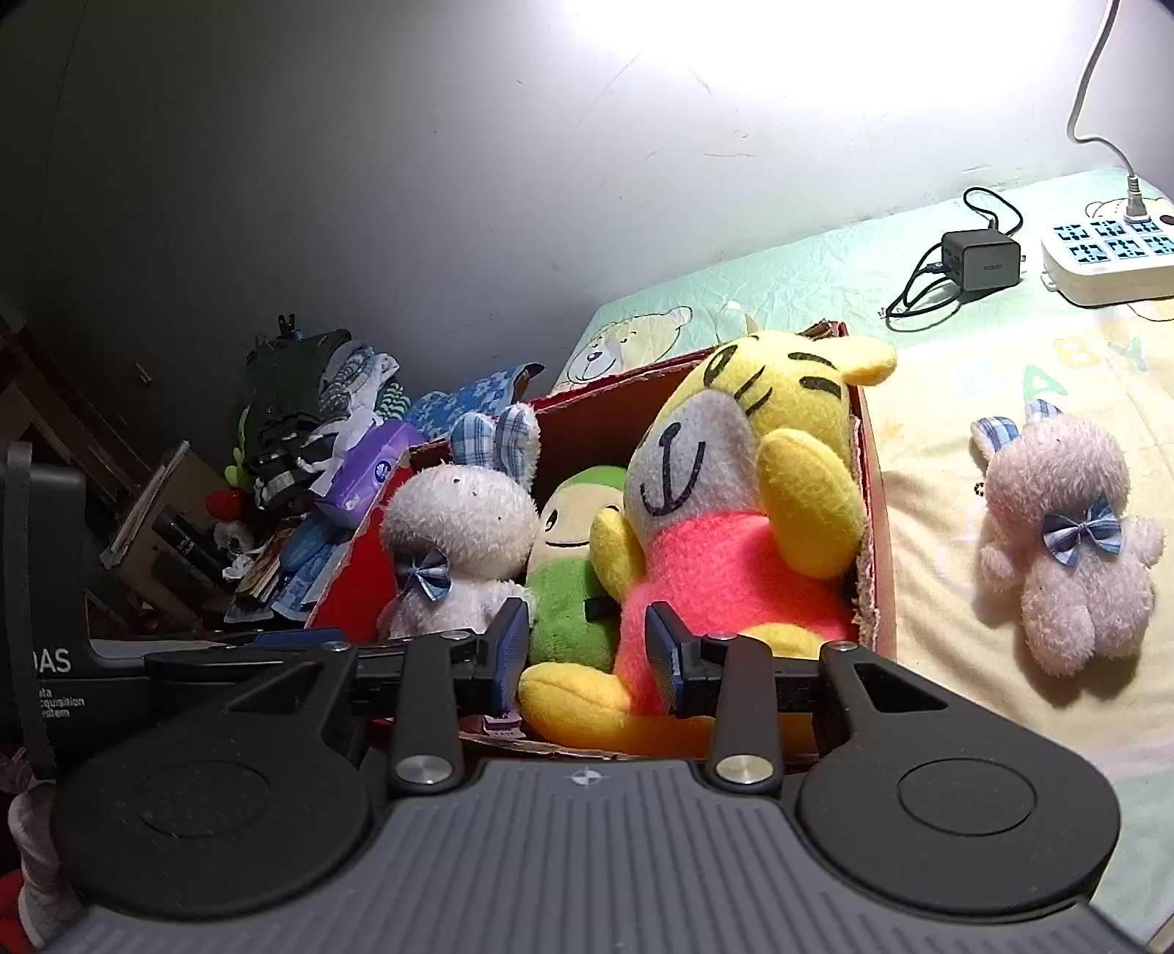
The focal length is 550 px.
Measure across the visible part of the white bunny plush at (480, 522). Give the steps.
Real size ~ 7.9 cm
Edges: (383, 522), (538, 522)
Size in the image = 538 - 383 = 155 px
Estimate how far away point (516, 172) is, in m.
0.614
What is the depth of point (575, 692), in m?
0.180
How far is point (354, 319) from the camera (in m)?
0.883
